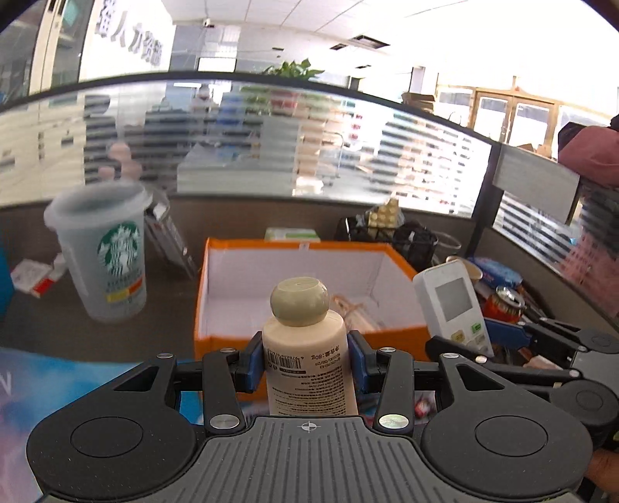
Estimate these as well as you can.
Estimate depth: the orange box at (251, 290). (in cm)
45.0 cm
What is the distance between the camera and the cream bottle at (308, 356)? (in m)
0.112 m
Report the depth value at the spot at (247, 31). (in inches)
138.6 in
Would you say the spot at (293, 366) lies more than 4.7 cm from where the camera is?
Yes
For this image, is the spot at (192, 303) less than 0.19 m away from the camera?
No
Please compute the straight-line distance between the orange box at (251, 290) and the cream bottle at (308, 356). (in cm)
35.0 cm
